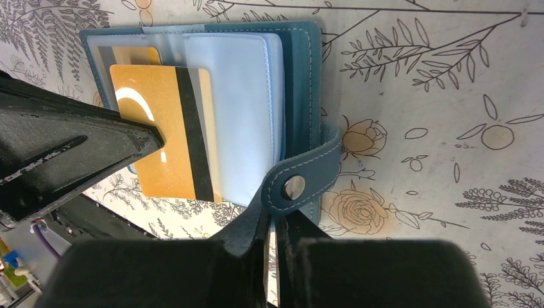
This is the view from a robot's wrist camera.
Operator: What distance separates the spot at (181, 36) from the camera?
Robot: 13.1 centimetres
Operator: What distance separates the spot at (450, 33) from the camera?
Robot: 9.0 centimetres
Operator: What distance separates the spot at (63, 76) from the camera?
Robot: 21.5 centimetres
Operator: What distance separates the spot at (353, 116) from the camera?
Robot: 11.8 centimetres
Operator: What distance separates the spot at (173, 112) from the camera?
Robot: 14.9 centimetres
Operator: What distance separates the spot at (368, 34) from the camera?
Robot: 10.2 centimetres
